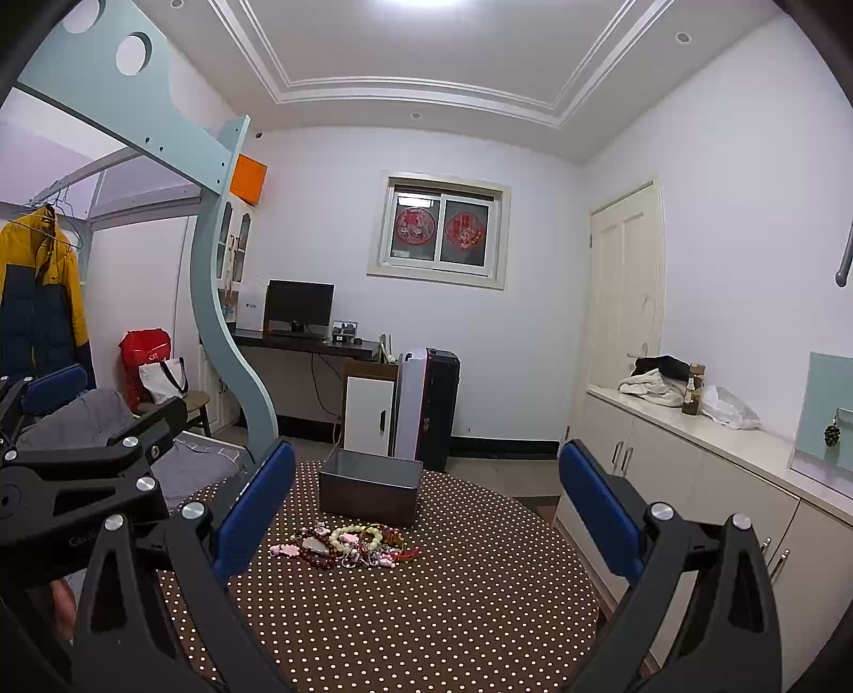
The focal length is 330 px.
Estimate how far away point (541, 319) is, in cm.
242.3
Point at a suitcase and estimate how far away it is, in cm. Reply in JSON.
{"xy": [427, 373], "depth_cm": 187.0}
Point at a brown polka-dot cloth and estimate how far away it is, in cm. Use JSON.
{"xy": [496, 607], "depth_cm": 26.8}
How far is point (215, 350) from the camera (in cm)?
87.9
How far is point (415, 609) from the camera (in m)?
0.26
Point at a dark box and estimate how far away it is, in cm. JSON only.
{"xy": [362, 487], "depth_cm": 41.7}
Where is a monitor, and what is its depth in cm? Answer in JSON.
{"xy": [300, 304], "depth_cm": 222.8}
